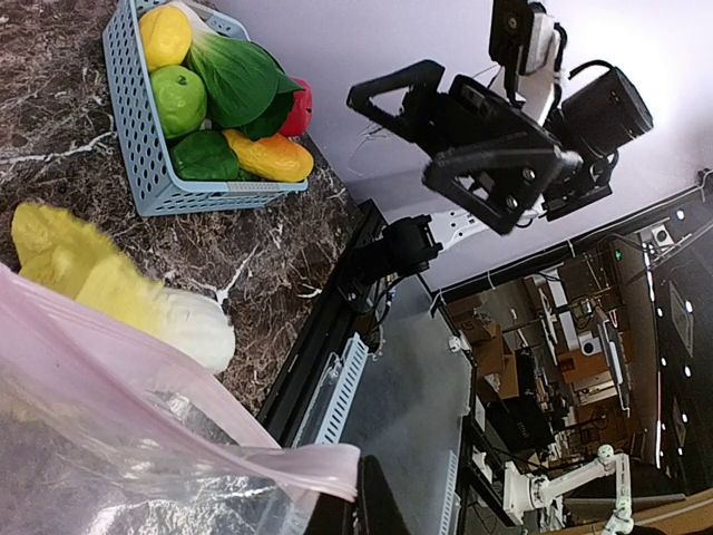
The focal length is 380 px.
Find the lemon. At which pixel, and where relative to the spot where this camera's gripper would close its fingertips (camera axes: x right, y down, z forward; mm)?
(165,36), offset (-188, -291, 218)

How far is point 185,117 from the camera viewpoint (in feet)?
1.075

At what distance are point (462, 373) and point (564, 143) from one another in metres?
0.774

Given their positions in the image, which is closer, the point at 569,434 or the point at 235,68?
the point at 235,68

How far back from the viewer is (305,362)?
18.75 inches

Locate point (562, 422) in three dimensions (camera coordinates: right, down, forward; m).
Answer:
(2.307, 1.651, 3.425)

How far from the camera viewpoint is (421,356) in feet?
2.488

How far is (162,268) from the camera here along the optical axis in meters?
0.350

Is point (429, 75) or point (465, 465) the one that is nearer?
point (429, 75)

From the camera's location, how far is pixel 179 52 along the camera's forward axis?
33.0 centimetres

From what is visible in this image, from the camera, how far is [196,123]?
342 millimetres

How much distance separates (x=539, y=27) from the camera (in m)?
0.163

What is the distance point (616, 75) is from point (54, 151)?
0.476 meters

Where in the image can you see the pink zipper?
(245, 435)

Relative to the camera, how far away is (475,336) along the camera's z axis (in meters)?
3.287

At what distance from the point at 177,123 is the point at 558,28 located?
326 millimetres

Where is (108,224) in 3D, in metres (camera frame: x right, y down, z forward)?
(-0.226, -0.042, 0.312)

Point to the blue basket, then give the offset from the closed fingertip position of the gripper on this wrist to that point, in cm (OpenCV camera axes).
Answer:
(140, 167), offset (-20.2, -15.2, 23.2)

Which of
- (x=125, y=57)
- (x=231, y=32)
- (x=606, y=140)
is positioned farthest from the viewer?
(x=231, y=32)

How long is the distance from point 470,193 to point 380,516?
0.172 metres
